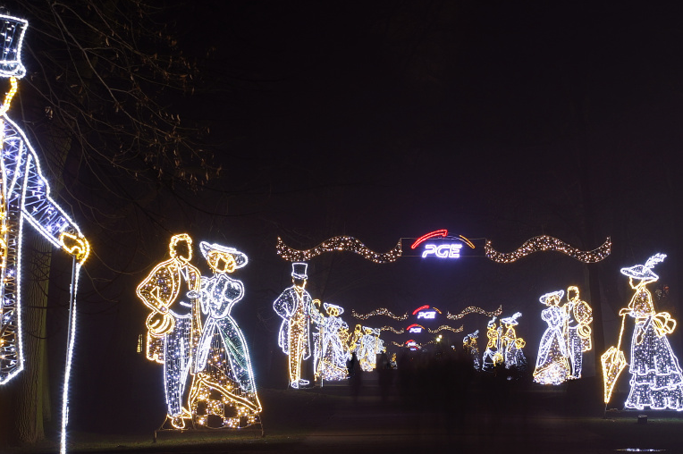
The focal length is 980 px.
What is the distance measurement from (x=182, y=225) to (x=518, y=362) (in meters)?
24.5

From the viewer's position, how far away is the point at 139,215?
21003 mm

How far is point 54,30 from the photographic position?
35.3ft

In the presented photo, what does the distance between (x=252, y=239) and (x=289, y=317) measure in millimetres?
3105

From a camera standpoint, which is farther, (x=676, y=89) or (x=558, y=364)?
(x=558, y=364)

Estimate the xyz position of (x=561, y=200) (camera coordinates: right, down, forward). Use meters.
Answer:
(8.42, -1.01, 37.12)

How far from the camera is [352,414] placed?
2625cm

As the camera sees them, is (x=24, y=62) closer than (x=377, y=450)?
Yes

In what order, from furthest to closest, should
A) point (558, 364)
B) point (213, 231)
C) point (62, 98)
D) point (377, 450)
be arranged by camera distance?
1. point (558, 364)
2. point (213, 231)
3. point (377, 450)
4. point (62, 98)

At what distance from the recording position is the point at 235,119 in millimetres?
16422

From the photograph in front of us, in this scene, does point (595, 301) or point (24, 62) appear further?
point (595, 301)

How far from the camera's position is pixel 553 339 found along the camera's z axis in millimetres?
39694

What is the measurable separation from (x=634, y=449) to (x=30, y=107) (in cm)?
1078

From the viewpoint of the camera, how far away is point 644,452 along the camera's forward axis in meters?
15.2

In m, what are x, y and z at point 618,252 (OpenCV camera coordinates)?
(10.62, 0.97, 37.12)

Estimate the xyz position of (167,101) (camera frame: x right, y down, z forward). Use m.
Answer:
(-2.90, -2.10, 16.70)

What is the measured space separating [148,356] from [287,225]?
1638 cm

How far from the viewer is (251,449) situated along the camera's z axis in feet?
52.5

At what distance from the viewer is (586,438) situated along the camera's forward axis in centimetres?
1815

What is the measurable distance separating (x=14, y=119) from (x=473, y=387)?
92.2 feet

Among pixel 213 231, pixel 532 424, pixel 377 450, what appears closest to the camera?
pixel 377 450

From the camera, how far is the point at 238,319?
38933 millimetres

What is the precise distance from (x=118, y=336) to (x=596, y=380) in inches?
659
